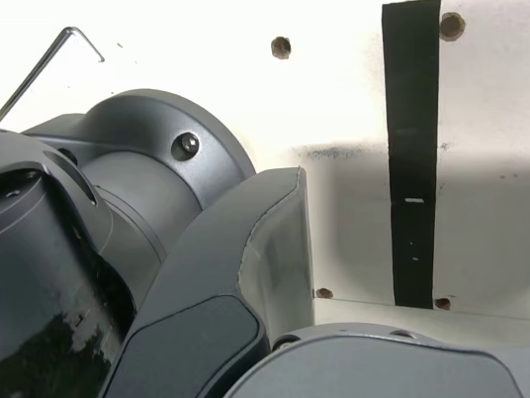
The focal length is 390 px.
[request] Which is closest to the camera between the strip at pixel (412, 167) and the hex key at pixel (37, 68)?
[reply] the strip
[request] how far the hex key at pixel (37, 68) from the strip at pixel (412, 167)
No need to be exact.
[reply] 8 inches
